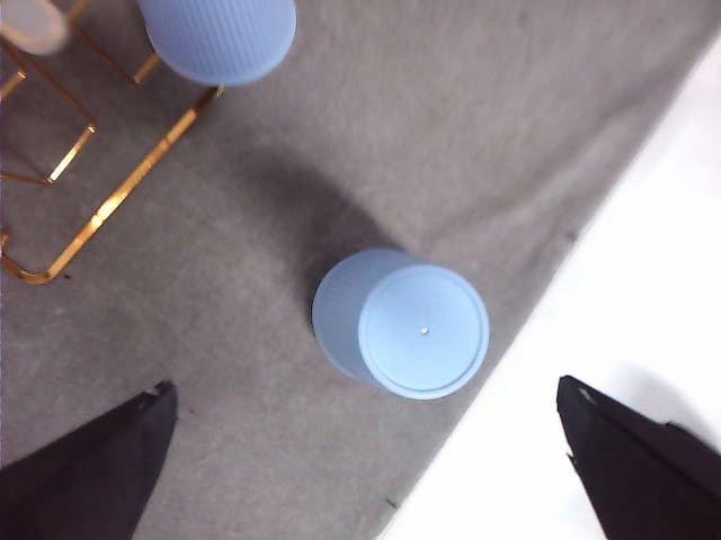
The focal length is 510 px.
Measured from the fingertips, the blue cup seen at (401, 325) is 9.1 cm away.
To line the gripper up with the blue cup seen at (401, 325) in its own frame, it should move 1.3 cm to the right and 2.5 cm down.
